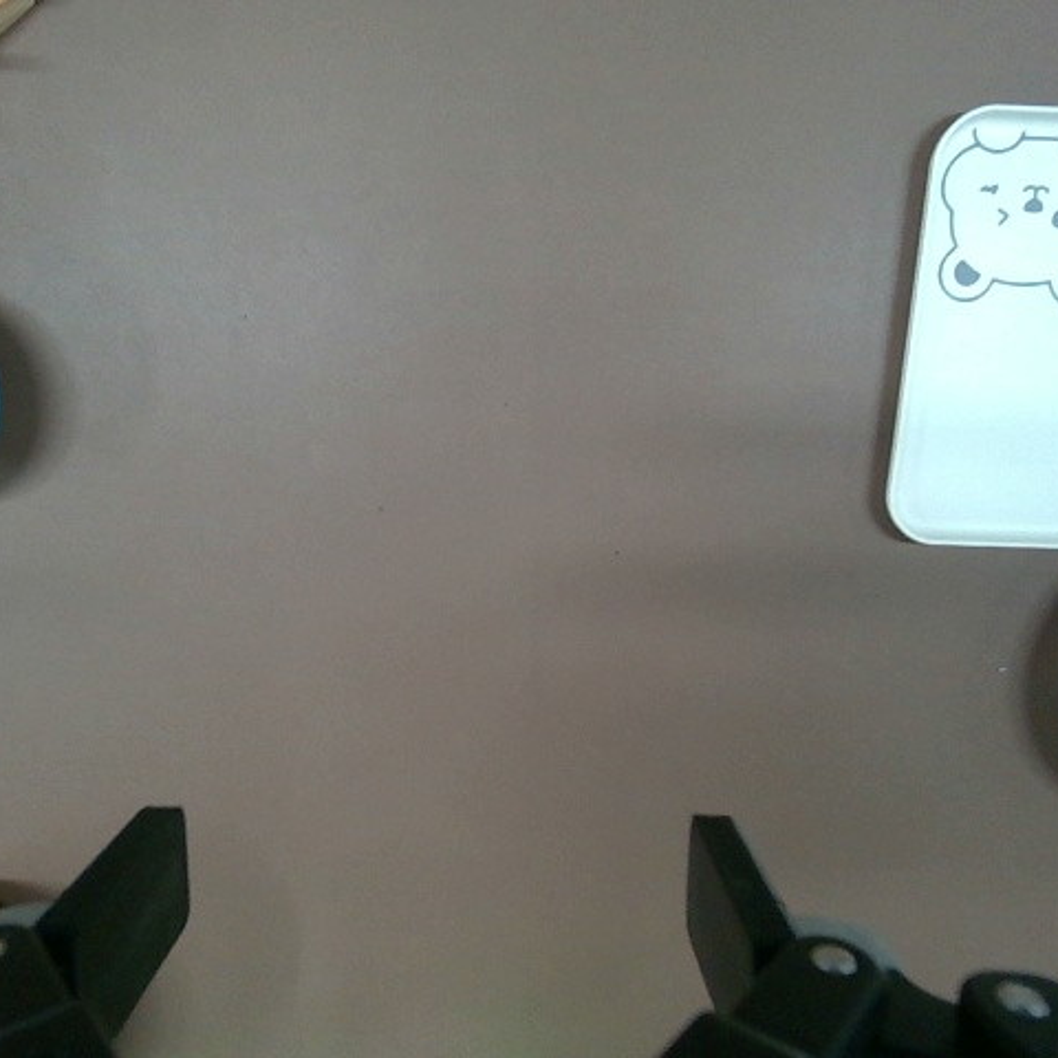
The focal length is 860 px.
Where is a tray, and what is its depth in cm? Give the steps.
Location: (1043, 430)
Edges: (1039, 545), (1053, 109)
Apparent size = sqrt((1053 - 1039)**2 + (545 - 109)**2) = 436 px
Actual size ~ 26.8 cm
Distance = focal length * actual size / apparent size = 860 * 26.8 / 436 = 52.9 cm
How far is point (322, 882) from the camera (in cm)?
60.5
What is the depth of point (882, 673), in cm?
57.8
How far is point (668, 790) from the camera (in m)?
0.593
